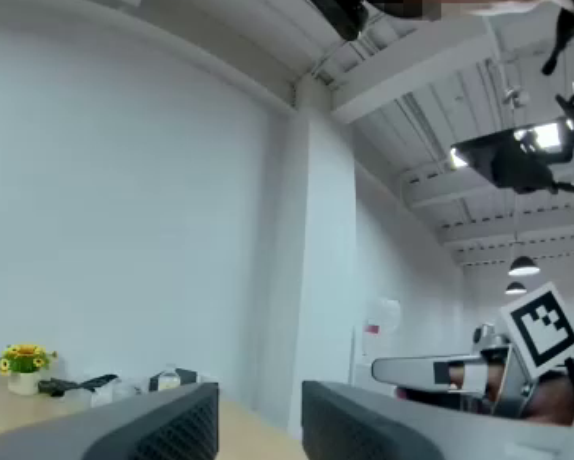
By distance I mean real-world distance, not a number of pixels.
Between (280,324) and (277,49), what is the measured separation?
2.00 meters

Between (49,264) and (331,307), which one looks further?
(331,307)

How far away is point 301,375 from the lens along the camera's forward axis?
1.07 metres

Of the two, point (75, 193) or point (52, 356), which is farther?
point (75, 193)

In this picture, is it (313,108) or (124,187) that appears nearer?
(124,187)

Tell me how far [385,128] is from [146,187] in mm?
2345

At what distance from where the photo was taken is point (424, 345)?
320.1cm

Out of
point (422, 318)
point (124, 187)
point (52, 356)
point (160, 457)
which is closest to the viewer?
point (160, 457)

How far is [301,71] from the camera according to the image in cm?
188.9

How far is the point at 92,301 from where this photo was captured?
74.3 cm

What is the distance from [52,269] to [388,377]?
111.7 centimetres

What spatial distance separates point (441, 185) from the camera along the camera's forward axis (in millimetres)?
2935

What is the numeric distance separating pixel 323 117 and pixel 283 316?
1480 millimetres

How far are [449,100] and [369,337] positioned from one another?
7.129ft

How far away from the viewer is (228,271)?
121.9cm

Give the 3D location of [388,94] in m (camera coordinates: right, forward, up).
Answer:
(0.737, 1.615, 0.999)

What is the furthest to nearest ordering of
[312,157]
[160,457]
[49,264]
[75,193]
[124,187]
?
[312,157] > [124,187] > [75,193] > [49,264] > [160,457]

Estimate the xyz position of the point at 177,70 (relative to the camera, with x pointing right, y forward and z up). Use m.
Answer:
(-0.637, 1.275, 1.011)

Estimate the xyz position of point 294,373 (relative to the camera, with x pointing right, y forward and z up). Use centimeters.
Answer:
(5.2, 104.4, -71.0)

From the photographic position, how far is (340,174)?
173.2cm

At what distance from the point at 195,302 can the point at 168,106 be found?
3.550ft

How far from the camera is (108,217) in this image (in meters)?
0.87

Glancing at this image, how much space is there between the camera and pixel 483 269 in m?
4.45
